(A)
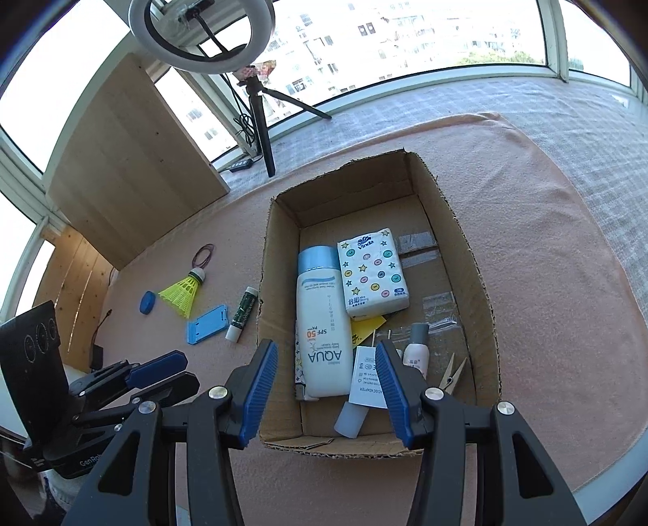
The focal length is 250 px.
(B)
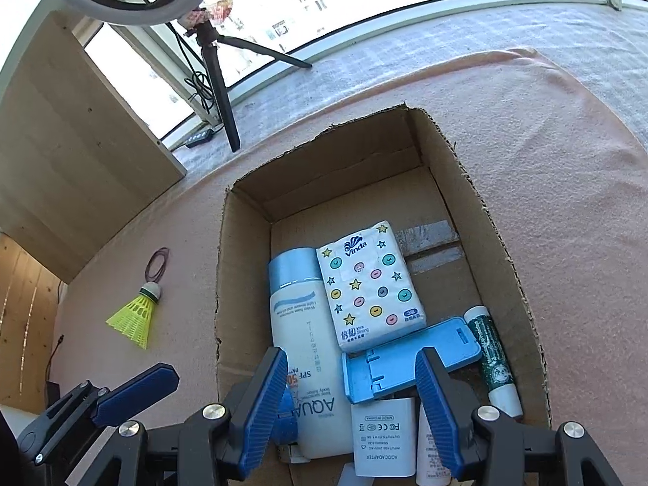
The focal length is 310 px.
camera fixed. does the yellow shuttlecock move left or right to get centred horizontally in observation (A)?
Right.

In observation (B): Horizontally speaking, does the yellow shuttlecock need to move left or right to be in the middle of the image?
Right.

